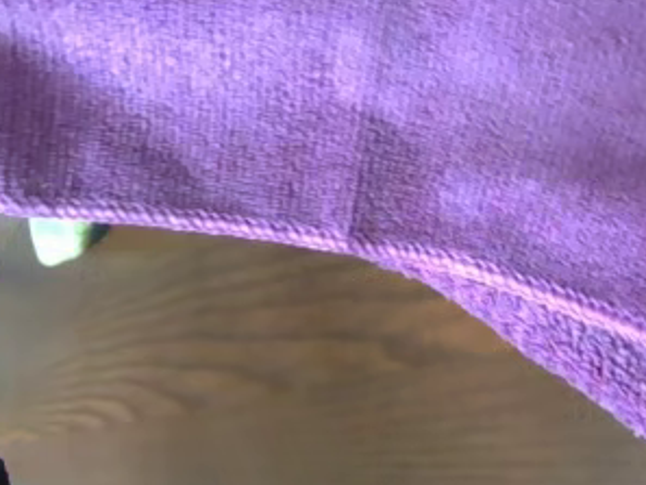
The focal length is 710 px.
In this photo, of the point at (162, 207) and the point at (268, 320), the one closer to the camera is the point at (162, 207).
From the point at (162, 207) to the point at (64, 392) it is 46 cm.
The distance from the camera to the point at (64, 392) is 55 cm.
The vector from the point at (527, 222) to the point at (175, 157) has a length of 7 cm.
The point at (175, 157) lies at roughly 15 cm from the camera.
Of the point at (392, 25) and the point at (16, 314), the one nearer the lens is the point at (392, 25).
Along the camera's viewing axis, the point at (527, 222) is 13 cm out.
